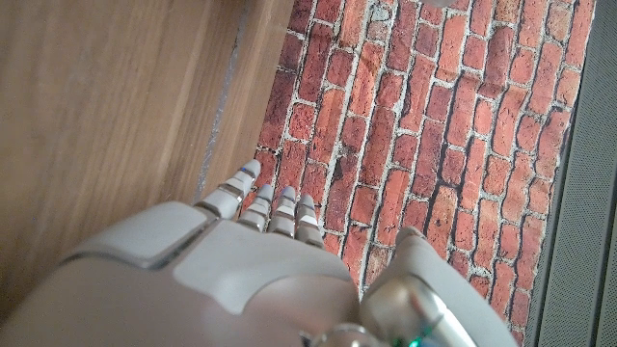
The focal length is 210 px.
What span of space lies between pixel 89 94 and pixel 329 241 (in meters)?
0.501

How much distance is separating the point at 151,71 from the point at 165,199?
10.1cm

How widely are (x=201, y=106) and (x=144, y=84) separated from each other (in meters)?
0.080

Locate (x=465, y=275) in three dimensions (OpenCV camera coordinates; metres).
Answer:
(0.401, 0.228, 0.562)

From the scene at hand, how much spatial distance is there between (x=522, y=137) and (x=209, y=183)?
0.786 m

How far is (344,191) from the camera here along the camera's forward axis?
554mm

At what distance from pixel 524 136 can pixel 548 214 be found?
211 millimetres

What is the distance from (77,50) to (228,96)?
0.609 ft

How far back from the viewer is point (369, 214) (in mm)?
558

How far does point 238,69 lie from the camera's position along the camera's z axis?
0.291 m

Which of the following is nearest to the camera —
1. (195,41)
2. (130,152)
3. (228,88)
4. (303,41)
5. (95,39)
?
(95,39)

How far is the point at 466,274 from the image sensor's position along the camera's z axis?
1.842 feet

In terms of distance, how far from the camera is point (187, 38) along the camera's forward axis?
0.559 ft

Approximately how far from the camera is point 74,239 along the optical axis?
0.388 ft

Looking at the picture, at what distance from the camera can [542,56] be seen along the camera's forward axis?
1.901ft

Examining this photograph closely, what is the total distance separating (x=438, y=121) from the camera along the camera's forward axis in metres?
0.568

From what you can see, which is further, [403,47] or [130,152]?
[403,47]

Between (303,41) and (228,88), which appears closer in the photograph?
(228,88)

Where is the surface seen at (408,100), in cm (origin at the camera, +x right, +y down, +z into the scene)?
(25.2, -19.5, 56.1)

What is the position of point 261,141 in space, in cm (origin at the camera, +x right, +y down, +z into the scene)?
(-12.3, -9.0, 52.2)

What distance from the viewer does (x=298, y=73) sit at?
540 mm

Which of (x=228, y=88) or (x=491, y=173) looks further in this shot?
(x=491, y=173)

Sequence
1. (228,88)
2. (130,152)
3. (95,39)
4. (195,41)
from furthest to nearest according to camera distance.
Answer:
(228,88) > (195,41) > (130,152) > (95,39)
